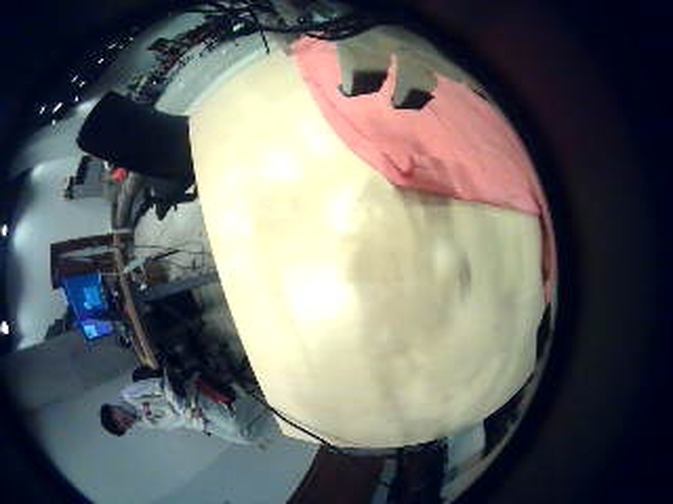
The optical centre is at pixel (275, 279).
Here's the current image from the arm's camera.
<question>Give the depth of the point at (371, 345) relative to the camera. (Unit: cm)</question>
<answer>~15 centimeters</answer>
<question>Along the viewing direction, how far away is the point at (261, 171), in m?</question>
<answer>~0.17 meters</answer>
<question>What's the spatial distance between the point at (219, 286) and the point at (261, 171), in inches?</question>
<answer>~54 inches</answer>
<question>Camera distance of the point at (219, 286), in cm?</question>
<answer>~142 centimeters</answer>
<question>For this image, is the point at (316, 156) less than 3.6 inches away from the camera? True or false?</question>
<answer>False</answer>
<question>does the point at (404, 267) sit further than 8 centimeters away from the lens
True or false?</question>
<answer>True</answer>
